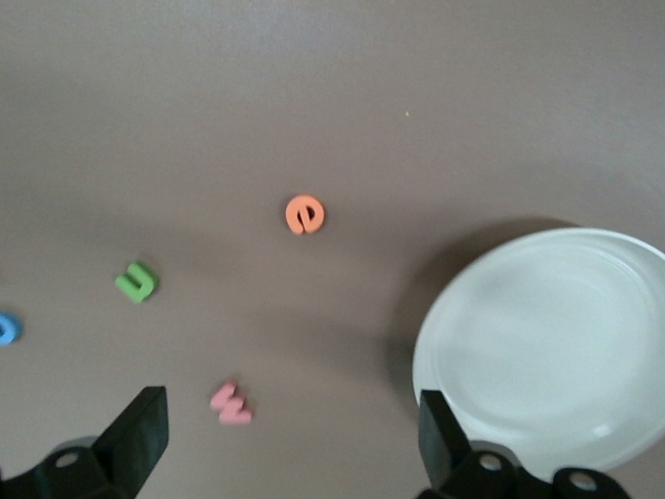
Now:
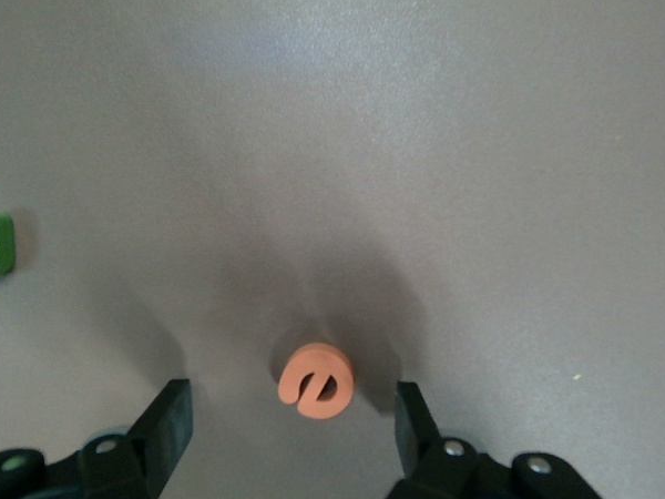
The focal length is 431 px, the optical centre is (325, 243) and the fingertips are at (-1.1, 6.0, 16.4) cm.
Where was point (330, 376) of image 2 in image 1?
[307, 207]
